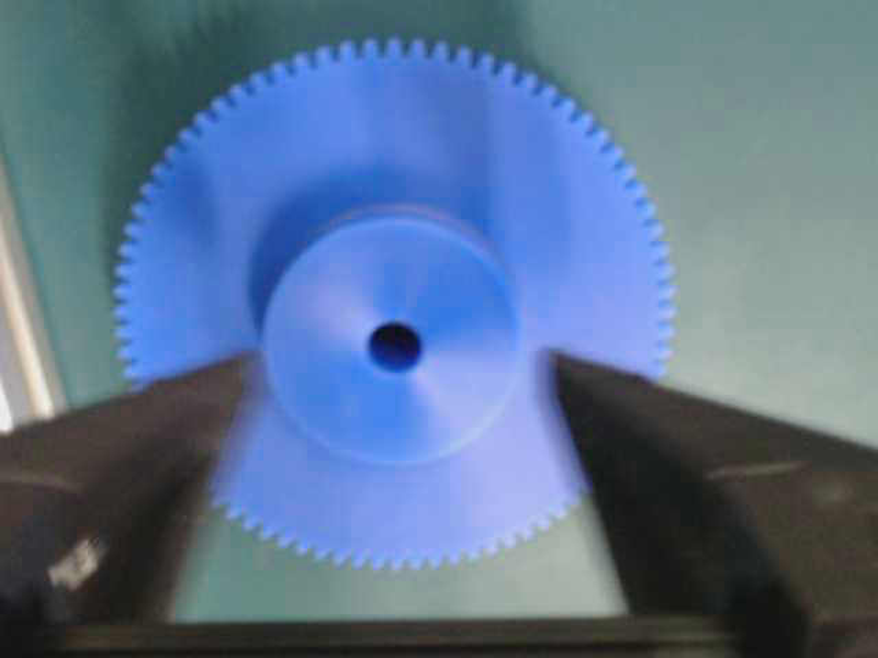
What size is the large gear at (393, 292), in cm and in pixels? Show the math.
Actual span ~ 12.6 cm
Edges: (245, 80), (553, 519)
Apparent span = sqrt((553 - 245)**2 + (519 - 80)**2) = 536 px
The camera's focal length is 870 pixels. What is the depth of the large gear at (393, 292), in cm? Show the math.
Depth = focal length * actual span / apparent span = 870 * 12.6 / 536 = 20.5 cm
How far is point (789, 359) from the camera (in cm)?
21.6
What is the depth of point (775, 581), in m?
0.088
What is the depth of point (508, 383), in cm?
19.3
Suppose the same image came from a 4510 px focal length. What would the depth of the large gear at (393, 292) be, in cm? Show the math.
Depth = focal length * actual span / apparent span = 4510 * 12.6 / 536 = 106.0 cm
